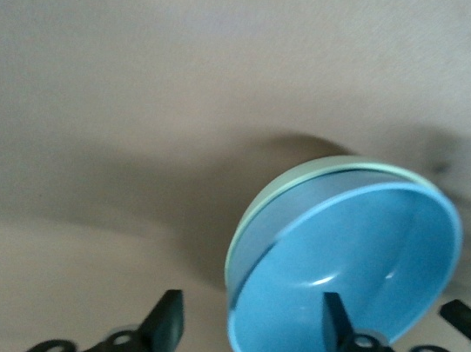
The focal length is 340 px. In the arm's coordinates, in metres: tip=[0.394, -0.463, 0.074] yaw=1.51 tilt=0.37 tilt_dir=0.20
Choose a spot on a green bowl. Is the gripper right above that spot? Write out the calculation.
Green bowl: at (340, 162)
Where the gripper would land: (247, 231)
Offset right in the picture ≈ 0.049 m
Offset up in the picture ≈ 0.065 m
Picture right, in the arm's axes = (cos(yaw), sin(yaw)) = (cos(1.51), sin(1.51)) = (0.061, 0.998)
Picture up, in the arm's axes = (-sin(yaw), cos(yaw)) = (-0.998, 0.061)
Move = offset right × picture right + offset up × picture up = 0.049 × (0.061, 0.998) + 0.065 × (-0.998, 0.061) = (-0.062, 0.053) m
New position = tip + move = (0.394, -0.463) + (-0.062, 0.053) = (0.332, -0.410) m
Distance to move = √((-0.062)² + 0.053²) = 0.082 m
Lined up (within 0.02 m)? 0.082 ≥ 0.02, so no
